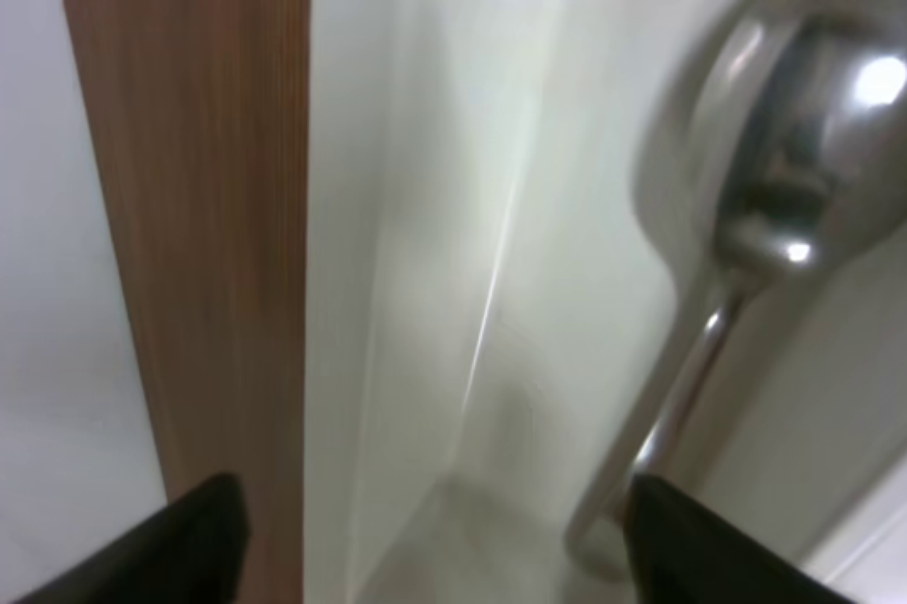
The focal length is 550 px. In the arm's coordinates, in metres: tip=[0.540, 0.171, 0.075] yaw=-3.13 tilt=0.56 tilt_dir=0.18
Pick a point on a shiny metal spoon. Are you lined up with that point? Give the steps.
Shiny metal spoon: at (832, 119)
Where the gripper would land: (575, 313)
Error right in the picture ≈ 0.042 m
Error up in the picture ≈ 0.058 m
Picture right, in the arm's axes = (cos(yaw), sin(yaw)) = (cos(-3.13), sin(-3.13)) = (-1.000, -0.012)
Picture up, in the arm's axes = (-sin(yaw), cos(yaw)) = (0.012, -1.000)
Move = error right × picture right + error up × picture up = 0.042 × (-1.000, -0.012) + 0.058 × (0.012, -1.000) = (-0.041, -0.059) m
Target = tip + move = (0.540, 0.171) + (-0.041, -0.059) = (0.499, 0.112) m
Length of the move = √((-0.041)² + (-0.059)²) = 0.072 m
Lined up (within 0.02 m)? 0.072 ≥ 0.02, so no
